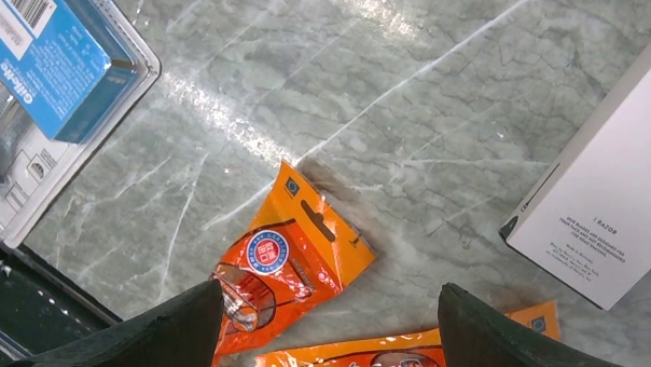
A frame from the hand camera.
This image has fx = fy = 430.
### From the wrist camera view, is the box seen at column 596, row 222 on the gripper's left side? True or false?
false

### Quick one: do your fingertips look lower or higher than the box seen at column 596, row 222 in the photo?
lower

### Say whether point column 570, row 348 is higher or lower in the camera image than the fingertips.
lower

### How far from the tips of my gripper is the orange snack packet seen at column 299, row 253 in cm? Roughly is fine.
9

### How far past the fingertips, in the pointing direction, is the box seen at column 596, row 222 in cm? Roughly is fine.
4

